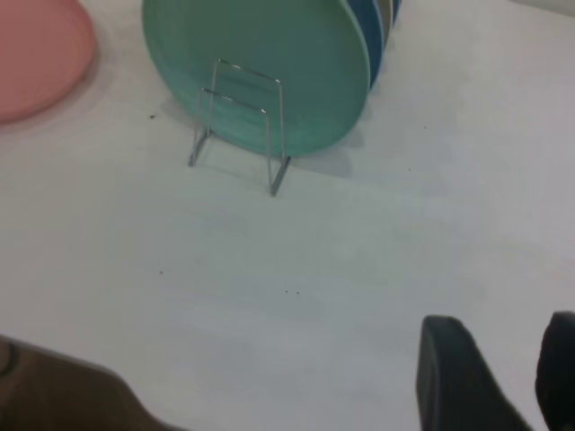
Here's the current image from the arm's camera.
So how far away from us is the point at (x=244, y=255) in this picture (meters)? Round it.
Roughly 0.47 m

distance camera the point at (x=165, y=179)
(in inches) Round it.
Roughly 20 in

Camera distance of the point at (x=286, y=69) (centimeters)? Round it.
Roughly 44 cm

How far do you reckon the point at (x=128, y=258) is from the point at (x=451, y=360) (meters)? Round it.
Roughly 0.40 m

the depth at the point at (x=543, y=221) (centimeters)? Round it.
Roughly 52 cm

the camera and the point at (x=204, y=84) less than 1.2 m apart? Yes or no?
Yes

